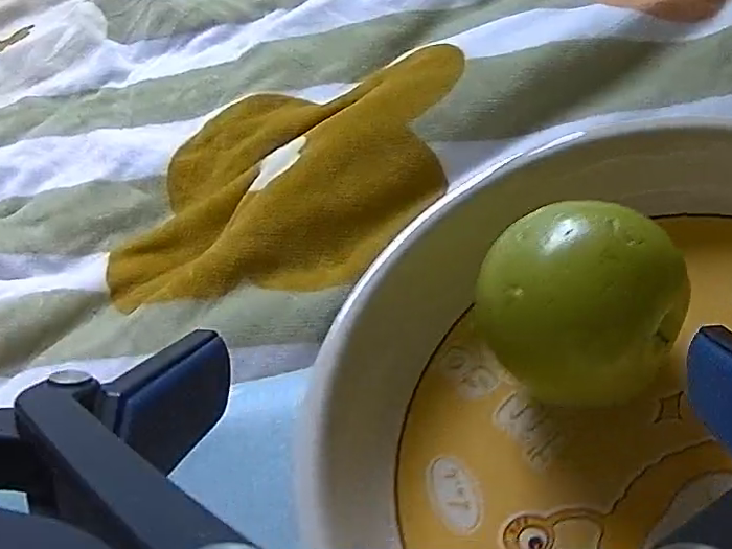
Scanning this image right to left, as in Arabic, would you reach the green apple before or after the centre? before
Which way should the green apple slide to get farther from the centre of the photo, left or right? right
